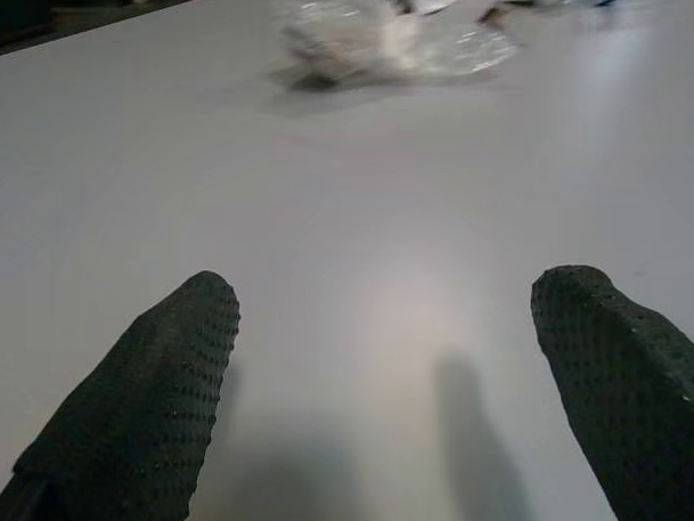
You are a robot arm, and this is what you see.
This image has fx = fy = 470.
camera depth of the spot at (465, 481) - 12.1 centimetres
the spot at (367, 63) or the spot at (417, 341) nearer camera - The spot at (417, 341)
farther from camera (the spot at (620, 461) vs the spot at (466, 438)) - The spot at (466, 438)
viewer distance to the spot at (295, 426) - 13.2 centimetres
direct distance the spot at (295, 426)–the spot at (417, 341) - 5.0 centimetres
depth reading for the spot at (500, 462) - 12.4 centimetres
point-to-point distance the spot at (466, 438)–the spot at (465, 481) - 1.2 centimetres
